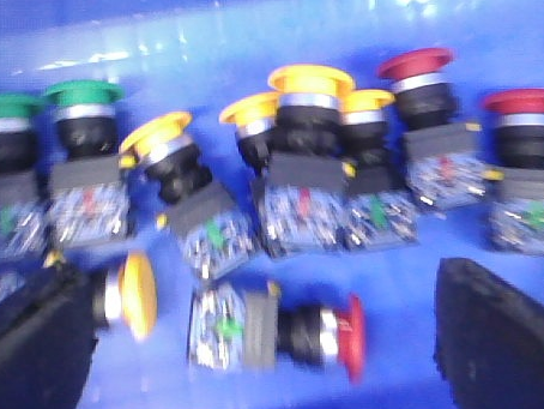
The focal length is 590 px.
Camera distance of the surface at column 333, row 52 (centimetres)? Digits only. 31.3
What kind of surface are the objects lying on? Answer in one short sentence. They are lying on a smooth, shiny blue surface.
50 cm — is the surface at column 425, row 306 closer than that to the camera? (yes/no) yes
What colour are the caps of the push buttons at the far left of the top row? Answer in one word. Green
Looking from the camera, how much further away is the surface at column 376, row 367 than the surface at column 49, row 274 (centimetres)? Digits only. 19.2
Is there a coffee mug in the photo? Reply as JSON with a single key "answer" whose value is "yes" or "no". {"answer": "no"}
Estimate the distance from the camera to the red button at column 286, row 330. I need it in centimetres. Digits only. 26.8
